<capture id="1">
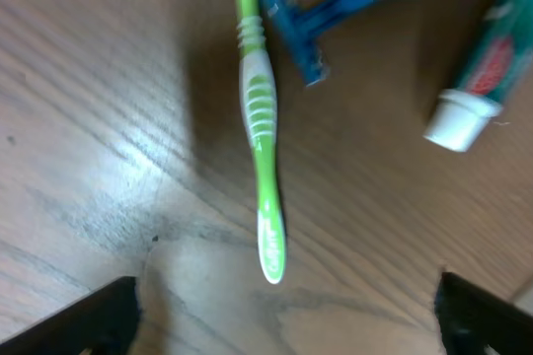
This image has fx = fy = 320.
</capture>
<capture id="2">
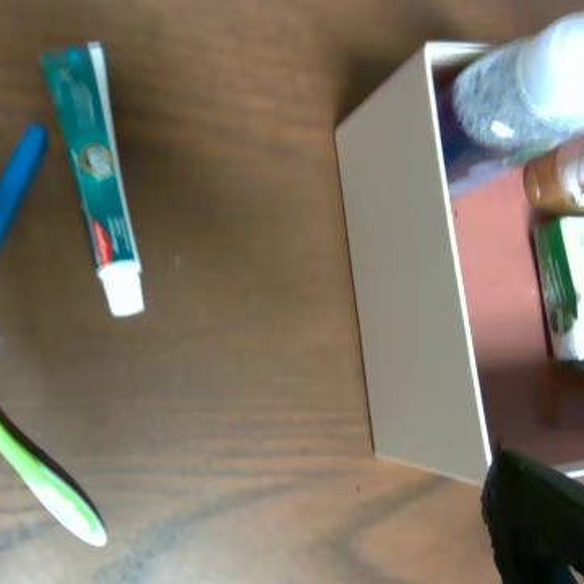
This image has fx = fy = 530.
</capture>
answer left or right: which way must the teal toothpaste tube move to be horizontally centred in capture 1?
left

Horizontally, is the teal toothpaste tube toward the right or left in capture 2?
left

